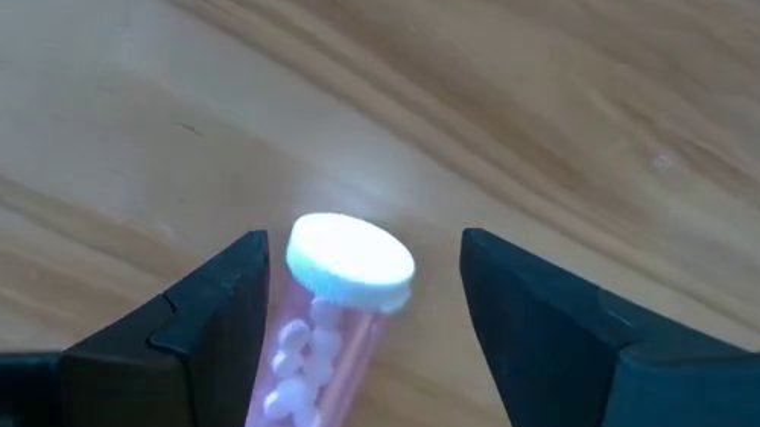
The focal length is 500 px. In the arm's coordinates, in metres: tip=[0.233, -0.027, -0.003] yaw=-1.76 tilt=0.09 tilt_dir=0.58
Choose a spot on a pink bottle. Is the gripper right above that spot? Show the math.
Pink bottle: pixel (351, 263)
Going straight down, the gripper lands at: (374, 249)
Offset right in the image ≈ -0.005 m
Offset up in the image ≈ -0.001 m
Image right, in the arm's axes = (cos(yaw), sin(yaw)) = (cos(-1.76), sin(-1.76)) = (-0.188, -0.982)
Image up, in the arm's axes = (-sin(yaw), cos(yaw)) = (0.982, -0.188)
Move = offset right × image right + offset up × image up = -0.005 × (-0.188, -0.982) + (-0.001) × (0.982, -0.188) = (0.000, 0.005) m
New position = tip + move = (0.233, -0.027) + (0.000, 0.005) = (0.233, -0.022) m
Length of the move = √(0.000² + 0.005²) = 0.005 m
Lined up (within 0.02 m)? 0.005 < 0.02, so yes
